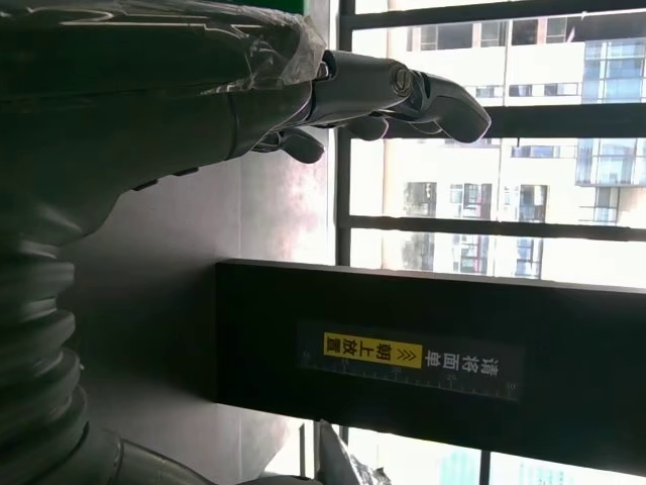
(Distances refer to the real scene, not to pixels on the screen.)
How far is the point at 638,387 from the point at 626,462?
0.197 ft

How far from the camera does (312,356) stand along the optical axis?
0.404 meters

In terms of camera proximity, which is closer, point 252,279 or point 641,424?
point 641,424

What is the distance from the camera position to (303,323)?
40.5 centimetres

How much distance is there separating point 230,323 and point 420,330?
0.186 metres

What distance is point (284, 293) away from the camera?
410 millimetres

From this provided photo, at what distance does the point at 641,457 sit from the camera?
0.991 feet

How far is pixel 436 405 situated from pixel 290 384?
0.138 metres

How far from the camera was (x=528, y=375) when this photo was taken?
33.1 cm

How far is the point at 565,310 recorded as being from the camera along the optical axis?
0.317 metres

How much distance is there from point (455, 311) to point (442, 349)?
34 millimetres

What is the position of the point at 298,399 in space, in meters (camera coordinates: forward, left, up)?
(0.414, 0.023, -0.149)

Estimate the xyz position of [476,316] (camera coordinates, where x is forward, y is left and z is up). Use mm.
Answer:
(344, -126, -61)

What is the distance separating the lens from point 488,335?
1.120 ft

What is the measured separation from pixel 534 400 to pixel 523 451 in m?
0.045

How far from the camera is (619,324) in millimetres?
303

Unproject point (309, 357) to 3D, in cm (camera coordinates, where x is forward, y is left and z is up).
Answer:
(40.5, 1.2, -10.6)

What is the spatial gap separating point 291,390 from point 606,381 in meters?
0.270

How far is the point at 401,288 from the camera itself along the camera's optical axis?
1.204 ft
